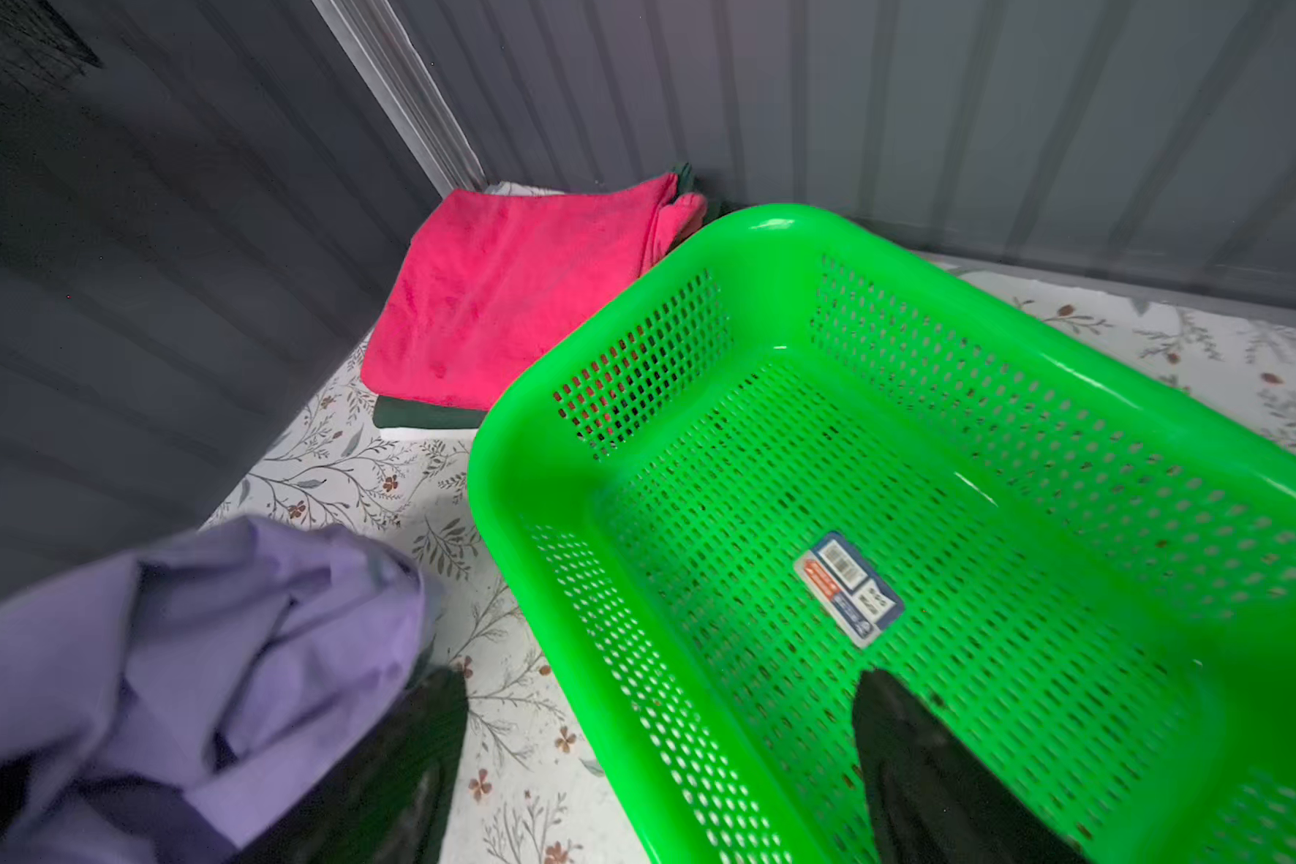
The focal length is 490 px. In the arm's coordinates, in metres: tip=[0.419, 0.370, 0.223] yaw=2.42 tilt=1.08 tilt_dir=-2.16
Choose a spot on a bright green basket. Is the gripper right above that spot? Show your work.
Bright green basket: at (1137, 576)
Where the gripper would land: (750, 744)
Error right in the picture ≈ 0.198 m
Error up in the picture ≈ 0.062 m
Picture right, in the arm's axes = (cos(yaw), sin(yaw)) = (cos(2.42), sin(2.42)) = (-0.751, 0.661)
Picture up, in the arm's axes = (-sin(yaw), cos(yaw)) = (-0.661, -0.751)
Move = error right × picture right + error up × picture up = 0.198 × (-0.751, 0.661) + 0.062 × (-0.661, -0.751) = (-0.190, 0.084) m
New position = tip + move = (0.419, 0.370) + (-0.190, 0.084) = (0.229, 0.454) m
Distance to move = √((-0.190)² + 0.084²) = 0.208 m
Lined up (within 0.02 m)? 0.208 ≥ 0.02, so no
